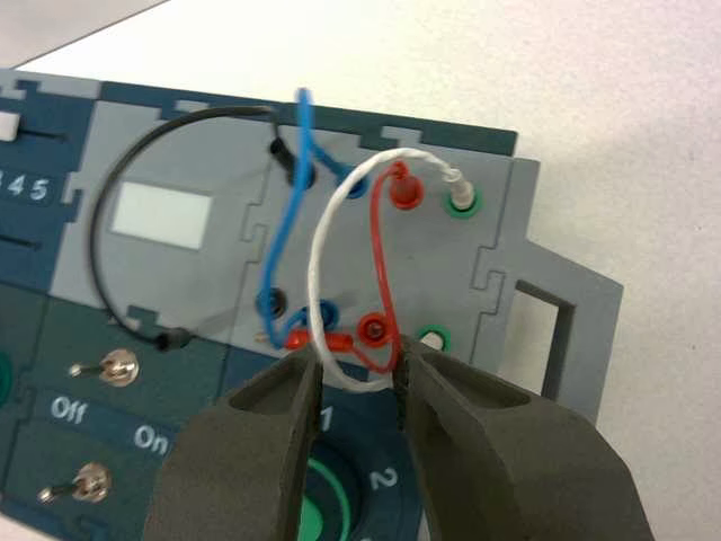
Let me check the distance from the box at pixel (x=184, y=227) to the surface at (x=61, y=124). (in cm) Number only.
9.0

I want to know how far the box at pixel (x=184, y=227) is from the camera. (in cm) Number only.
21.4

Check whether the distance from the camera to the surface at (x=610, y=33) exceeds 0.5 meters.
no

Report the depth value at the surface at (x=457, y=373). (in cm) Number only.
10.9

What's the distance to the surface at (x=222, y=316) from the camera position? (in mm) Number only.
207

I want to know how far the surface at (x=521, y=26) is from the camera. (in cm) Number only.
28.0

